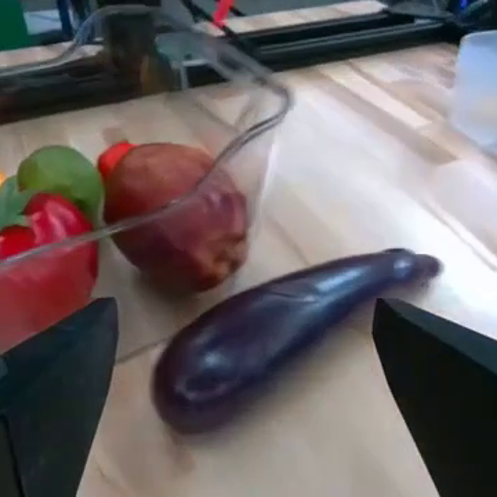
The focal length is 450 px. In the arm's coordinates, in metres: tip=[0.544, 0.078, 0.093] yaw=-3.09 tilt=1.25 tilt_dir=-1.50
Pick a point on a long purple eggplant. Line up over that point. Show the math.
Long purple eggplant: pixel (279, 332)
Going straight down, the gripper lands at: (251, 484)
Gap right in the image ≈ 0.012 m
Gap up in the image ≈ 0.043 m
Image right, in the arm's axes = (cos(yaw), sin(yaw)) = (cos(-3.09), sin(-3.09)) = (-0.999, -0.052)
Image up, in the arm's axes = (-sin(yaw), cos(yaw)) = (0.052, -0.999)
Move = gap right × image right + gap up × image up = 0.012 × (-0.999, -0.052) + 0.043 × (0.052, -0.999) = (-0.010, -0.044) m
Goal = tip + move = (0.544, 0.078) + (-0.010, -0.044) = (0.534, 0.034) m
Distance to move = √((-0.010)² + (-0.044)²) = 0.045 m
Lined up to begin with (within 0.02 m)? 0.045 ≥ 0.02, so no
